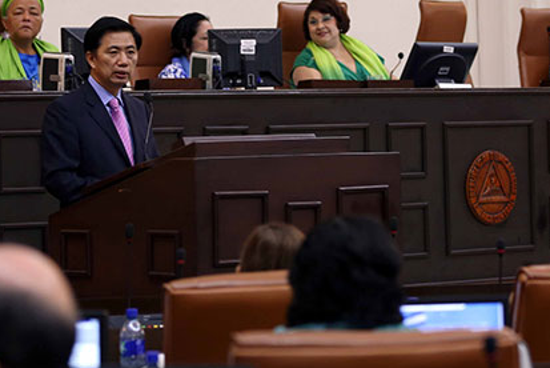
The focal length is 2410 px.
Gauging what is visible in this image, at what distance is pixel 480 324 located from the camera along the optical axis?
4.74m

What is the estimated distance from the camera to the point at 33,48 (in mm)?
13516

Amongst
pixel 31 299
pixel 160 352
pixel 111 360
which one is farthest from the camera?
pixel 160 352

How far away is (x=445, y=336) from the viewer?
335 centimetres

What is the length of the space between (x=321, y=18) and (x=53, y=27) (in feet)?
15.1

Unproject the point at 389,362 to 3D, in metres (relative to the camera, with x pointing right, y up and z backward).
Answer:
(0.16, -0.24, -3.28)

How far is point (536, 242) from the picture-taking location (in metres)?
12.3

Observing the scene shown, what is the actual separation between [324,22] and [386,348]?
34.9 feet

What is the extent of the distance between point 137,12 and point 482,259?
714 cm

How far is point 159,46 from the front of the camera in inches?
566

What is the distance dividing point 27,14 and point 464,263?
288 centimetres

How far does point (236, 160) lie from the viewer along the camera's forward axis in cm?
840

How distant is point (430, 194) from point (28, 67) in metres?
2.63

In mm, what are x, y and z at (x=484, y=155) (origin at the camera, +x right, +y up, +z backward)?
(1061, 145, -12222)

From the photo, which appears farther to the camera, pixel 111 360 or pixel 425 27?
pixel 425 27

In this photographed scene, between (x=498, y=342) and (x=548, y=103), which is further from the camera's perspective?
(x=548, y=103)

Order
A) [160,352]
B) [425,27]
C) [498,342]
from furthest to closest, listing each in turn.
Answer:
1. [425,27]
2. [160,352]
3. [498,342]

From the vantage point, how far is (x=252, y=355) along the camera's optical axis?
329cm

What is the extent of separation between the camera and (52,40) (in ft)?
59.7

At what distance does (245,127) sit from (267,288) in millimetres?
7005

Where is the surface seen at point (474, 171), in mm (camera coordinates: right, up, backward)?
(1008, 64, -12161)

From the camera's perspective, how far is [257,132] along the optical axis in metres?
11.5

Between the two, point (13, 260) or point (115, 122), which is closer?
point (13, 260)
